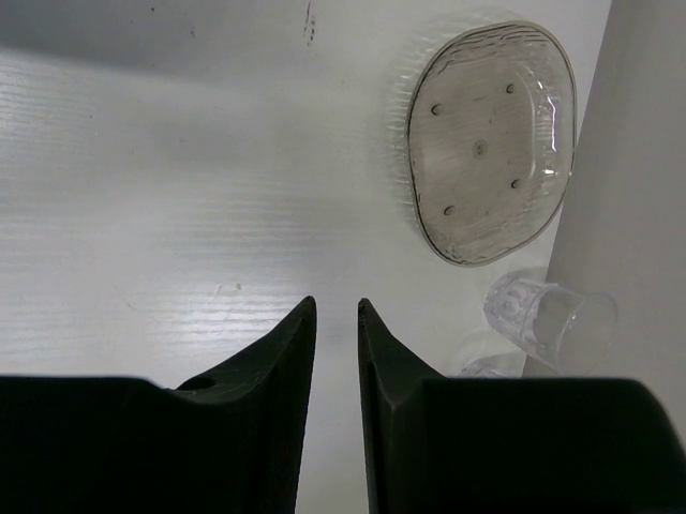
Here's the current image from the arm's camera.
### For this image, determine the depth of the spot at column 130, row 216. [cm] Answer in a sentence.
The depth of the spot at column 130, row 216 is 19.1 centimeters.

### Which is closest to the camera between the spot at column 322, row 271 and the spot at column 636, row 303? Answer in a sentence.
Looking at the spot at column 322, row 271 and the spot at column 636, row 303, the camera sits closer to the spot at column 322, row 271.

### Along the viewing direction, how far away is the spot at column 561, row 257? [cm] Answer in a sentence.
The spot at column 561, row 257 appears at a camera distance of 35.1 centimeters.

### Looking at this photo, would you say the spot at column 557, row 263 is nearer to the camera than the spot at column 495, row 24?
no

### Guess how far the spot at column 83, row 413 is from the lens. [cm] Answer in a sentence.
Along the camera's viewing axis, the spot at column 83, row 413 is 3.2 centimeters out.

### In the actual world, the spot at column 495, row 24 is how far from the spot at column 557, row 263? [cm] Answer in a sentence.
Between the spot at column 495, row 24 and the spot at column 557, row 263, the distance is 19.8 centimeters.

